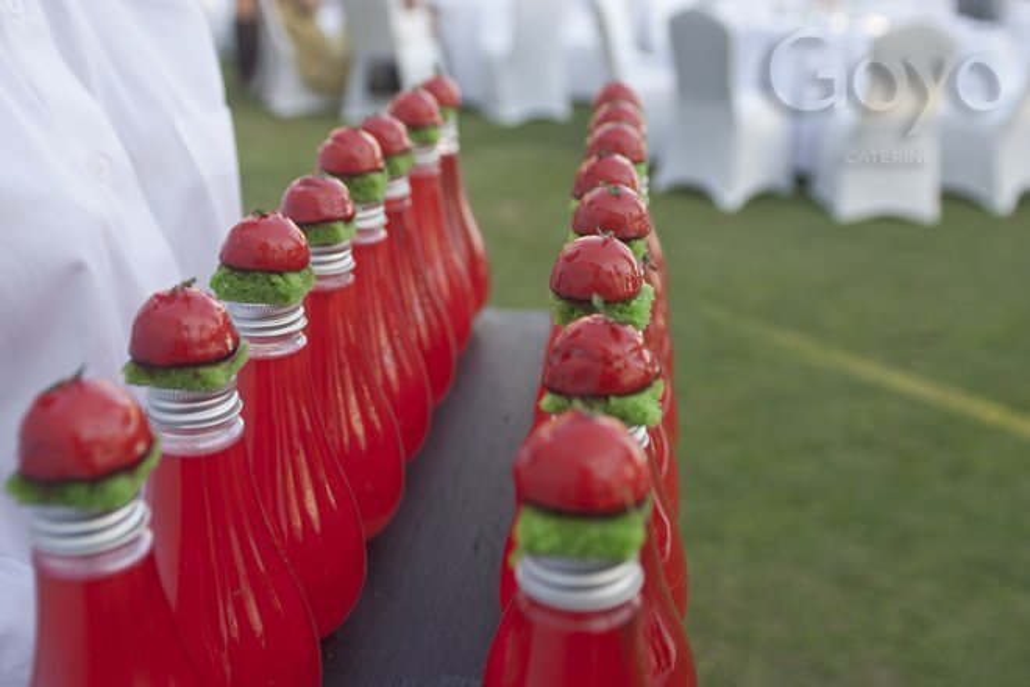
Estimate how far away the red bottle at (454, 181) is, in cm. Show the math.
Opposite edges: (438, 74), (486, 304)
Physical span ≈ 24.5 cm
Span in the image = sqrt((486 - 438)^2 + (304 - 74)^2) = 235 px
Focal length ≈ 990 px
Distance from the camera = focal length * physical span / span in the image = 990 * 24.5 / 235 = 103.2 cm
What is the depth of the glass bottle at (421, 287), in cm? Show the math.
Opposite edges: (388, 193), (449, 390)
Physical span ≈ 17.4 cm
Span in the image = sqrt((449 - 388)^2 + (390 - 193)^2) = 206 px
Distance from the camera = focal length * physical span / span in the image = 990 * 17.4 / 206 = 83.6 cm
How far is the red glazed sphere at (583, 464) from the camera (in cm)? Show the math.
Opposite edges: (513, 469), (649, 469)
Physical span ≈ 4.9 cm
Span in the image = 649 - 513 = 136 px
Distance from the camera = focal length * physical span / span in the image = 990 * 4.9 / 136 = 35.7 cm
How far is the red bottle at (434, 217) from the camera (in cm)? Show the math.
Opposite edges: (408, 90), (469, 339)
Physical span ≈ 23.4 cm
Span in the image = sqrt((469 - 408)^2 + (339 - 90)^2) = 256 px
Distance from the camera = focal length * physical span / span in the image = 990 * 23.4 / 256 = 90.5 cm
